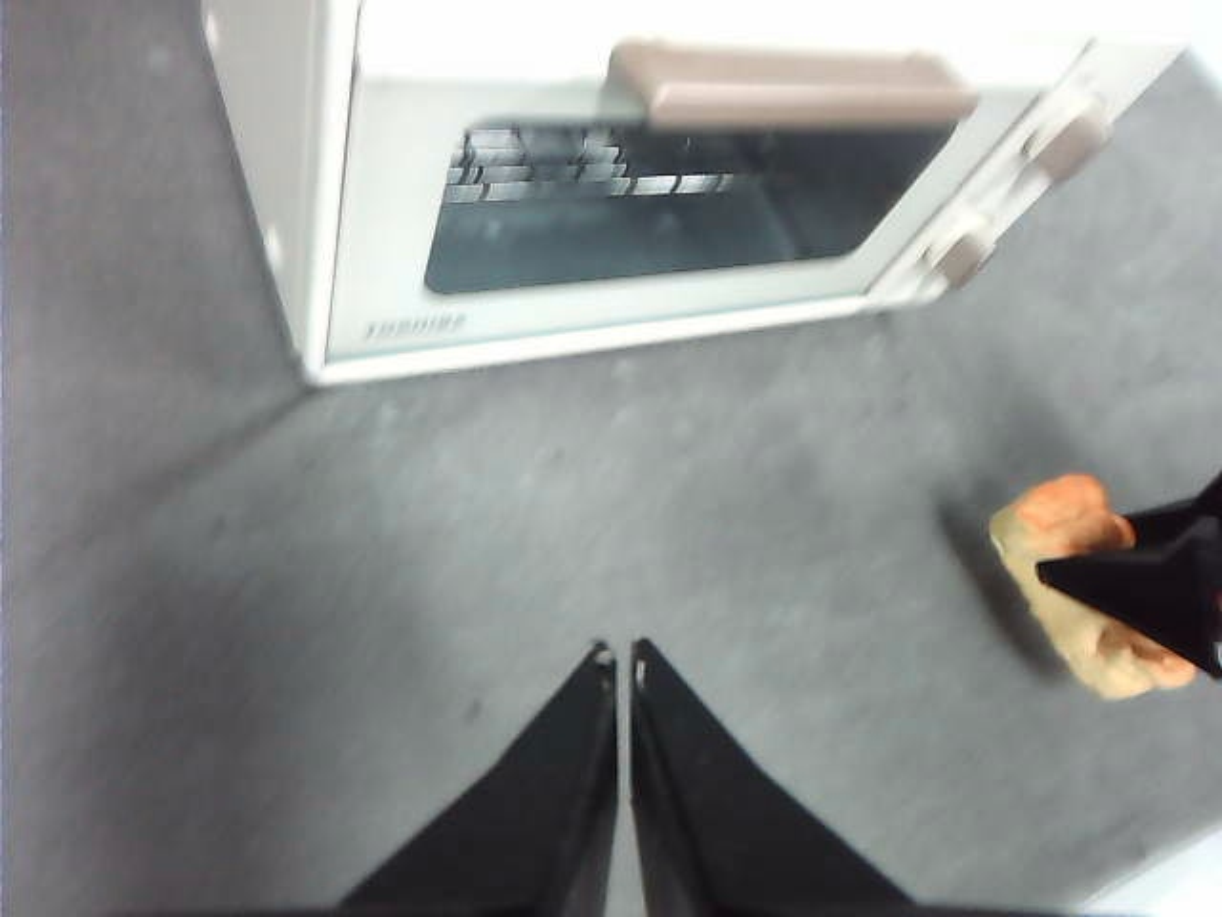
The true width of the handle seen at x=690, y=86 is 23 mm.
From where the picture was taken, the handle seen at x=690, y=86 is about 246 mm away.
